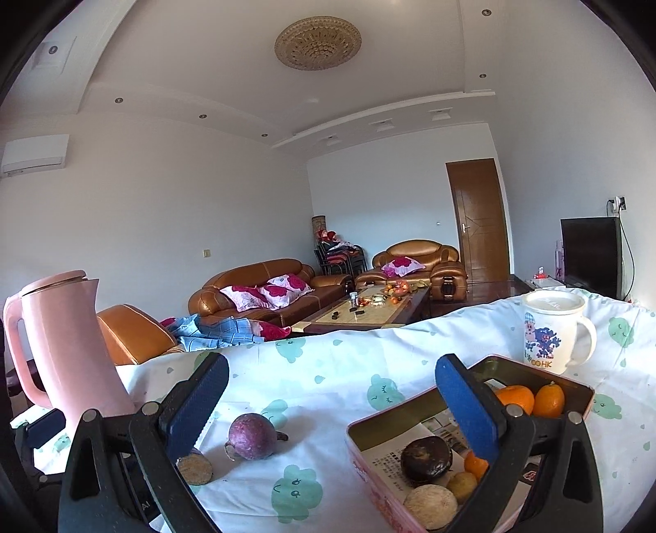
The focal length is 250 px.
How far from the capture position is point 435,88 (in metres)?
2.41

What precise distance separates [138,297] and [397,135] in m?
4.59

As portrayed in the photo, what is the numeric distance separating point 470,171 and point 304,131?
9.367 feet

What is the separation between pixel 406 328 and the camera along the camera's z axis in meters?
0.36

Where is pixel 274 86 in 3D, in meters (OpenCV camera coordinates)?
(-0.642, -2.233, 2.180)

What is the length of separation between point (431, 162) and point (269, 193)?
2794 mm

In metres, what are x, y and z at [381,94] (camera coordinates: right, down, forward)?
(0.688, -2.527, 2.653)

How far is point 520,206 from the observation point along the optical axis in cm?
274.9

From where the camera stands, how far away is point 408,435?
0.687 feet

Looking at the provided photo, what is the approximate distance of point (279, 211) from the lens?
12.939 ft

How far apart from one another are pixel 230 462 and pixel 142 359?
1006 millimetres

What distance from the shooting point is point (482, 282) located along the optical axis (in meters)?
3.80

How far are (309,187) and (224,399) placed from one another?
4957 millimetres

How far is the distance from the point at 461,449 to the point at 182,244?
2.91 meters

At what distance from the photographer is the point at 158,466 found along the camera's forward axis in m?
0.04

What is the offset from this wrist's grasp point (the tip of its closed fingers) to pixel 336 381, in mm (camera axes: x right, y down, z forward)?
(7, 94, 185)

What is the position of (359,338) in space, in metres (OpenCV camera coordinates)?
(0.041, 0.080, 0.350)

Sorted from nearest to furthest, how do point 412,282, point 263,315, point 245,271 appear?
1. point 263,315
2. point 412,282
3. point 245,271

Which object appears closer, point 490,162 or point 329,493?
point 329,493

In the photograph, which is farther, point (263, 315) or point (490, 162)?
point (490, 162)

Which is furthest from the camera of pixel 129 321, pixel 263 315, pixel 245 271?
pixel 245 271

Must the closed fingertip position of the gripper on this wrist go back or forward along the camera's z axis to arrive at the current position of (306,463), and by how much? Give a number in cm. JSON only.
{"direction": "forward", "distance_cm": 6.5}

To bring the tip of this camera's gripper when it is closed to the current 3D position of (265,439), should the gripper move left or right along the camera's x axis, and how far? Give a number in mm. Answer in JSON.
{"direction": "left", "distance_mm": 62}

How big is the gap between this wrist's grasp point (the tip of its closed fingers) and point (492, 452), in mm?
92

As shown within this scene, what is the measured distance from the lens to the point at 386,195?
4193mm

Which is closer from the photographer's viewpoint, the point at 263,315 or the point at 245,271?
the point at 263,315

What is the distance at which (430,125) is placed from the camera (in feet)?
11.32
